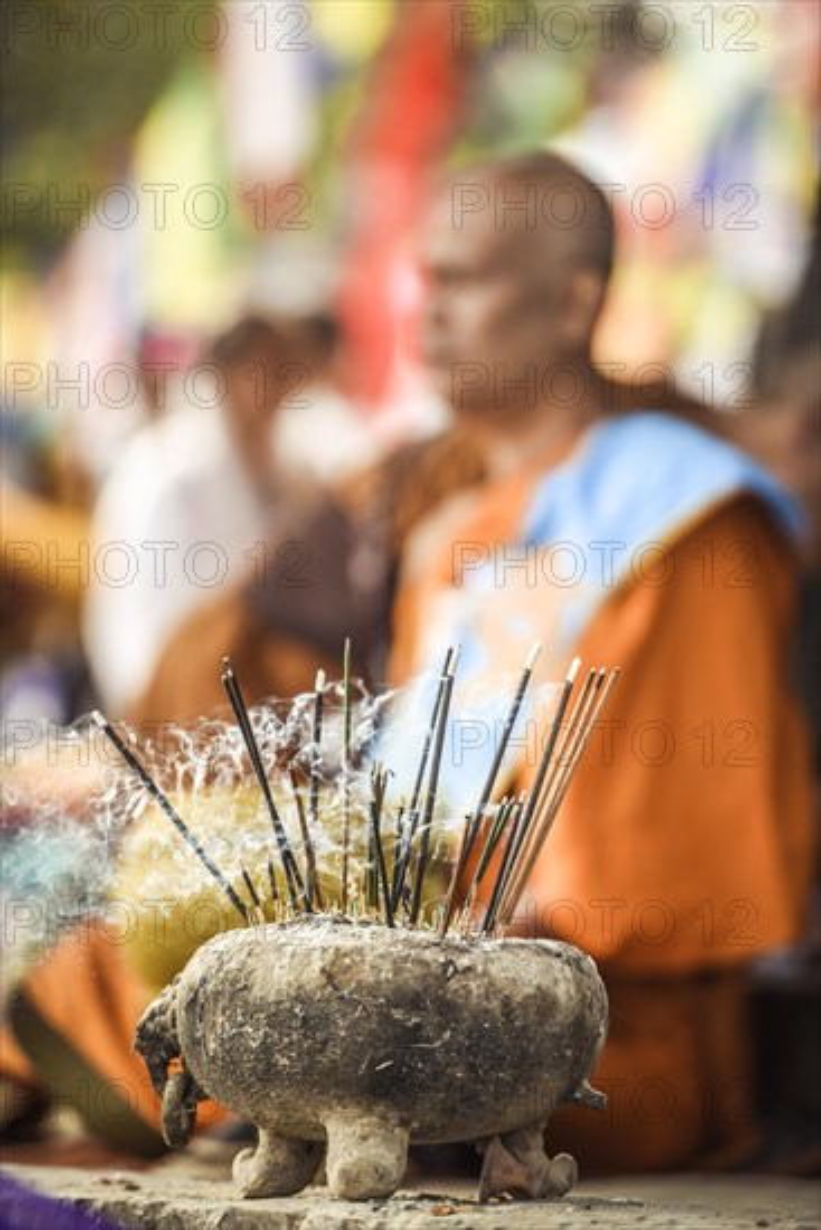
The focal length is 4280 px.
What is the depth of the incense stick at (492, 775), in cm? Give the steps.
Opposite edges: (534, 649), (440, 934)
True size: about 35.7 cm
Size in pixels = sqrt((534 - 440)^2 + (934 - 649)^2) = 300 px
Distance = focal length * true size / size in pixels = 4280 * 35.7 / 300 = 509.3 cm
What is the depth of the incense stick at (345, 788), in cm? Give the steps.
Opposite edges: (347, 638), (344, 905)
True size: about 32.1 cm
Size in pixels = sqrt((347 - 344)^2 + (905 - 638)^2) = 267 px
Distance = focal length * true size / size in pixels = 4280 * 32.1 / 267 = 514.6 cm
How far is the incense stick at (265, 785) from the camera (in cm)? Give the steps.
Opposite edges: (224, 663), (309, 911)
True size: about 31.3 cm
Size in pixels = sqrt((309 - 224)^2 + (911 - 663)^2) = 262 px
Distance = focal length * true size / size in pixels = 4280 * 31.3 / 262 = 511.3 cm
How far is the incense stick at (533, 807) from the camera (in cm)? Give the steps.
Opposite edges: (591, 671), (485, 935)
True size: about 34.5 cm
Size in pixels = sqrt((591 - 485)^2 + (935 - 671)^2) = 284 px
Distance = focal length * true size / size in pixels = 4280 * 34.5 / 284 = 519.9 cm
